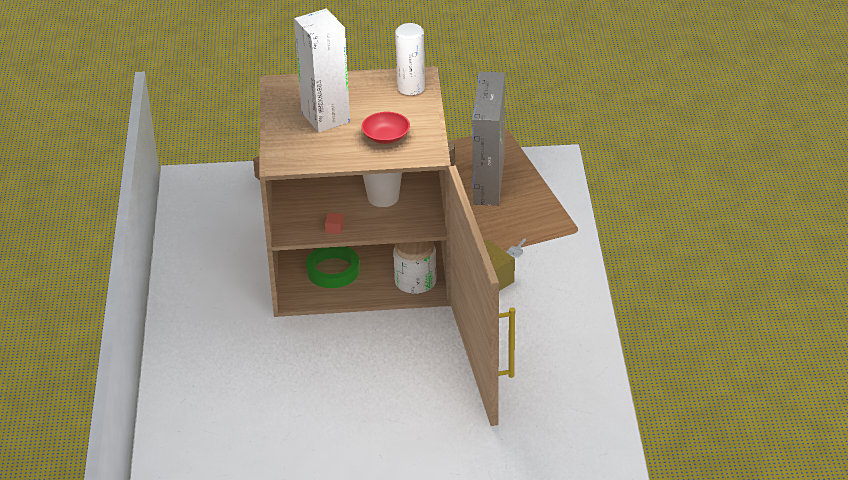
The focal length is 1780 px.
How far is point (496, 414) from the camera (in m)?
3.142
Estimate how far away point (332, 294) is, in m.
3.434
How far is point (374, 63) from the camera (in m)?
5.650
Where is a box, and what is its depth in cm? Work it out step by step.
Pixel: (488, 138)
Edges: (488, 72), (488, 204)
Apparent size = 204 − 72 = 132 px
Physical size ≈ 27.0 cm
Depth = focal length × physical size / apparent size = 1780 × 27.0 / 132 = 364.1 cm
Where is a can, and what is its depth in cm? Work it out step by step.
Pixel: (410, 59)
Edges: (409, 23), (411, 95)
Apparent size = √((411 − 409)² + (95 − 23)²) = 72 px
Physical size ≈ 14.0 cm
Depth = focal length × physical size / apparent size = 1780 × 14.0 / 72 = 346.1 cm
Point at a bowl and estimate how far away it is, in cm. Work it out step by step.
Pixel: (385, 127)
Edges: (362, 128), (408, 128)
Apparent size = 408 − 362 = 46 px
Physical size ≈ 8.5 cm
Depth = focal length × physical size / apparent size = 1780 × 8.5 / 46 = 328.9 cm
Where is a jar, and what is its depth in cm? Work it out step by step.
Pixel: (415, 266)
Edges: (414, 242), (416, 293)
Apparent size = √((416 − 414)² + (293 − 242)²) = 51 px
Physical size ≈ 10.3 cm
Depth = focal length × physical size / apparent size = 1780 × 10.3 / 51 = 359.5 cm
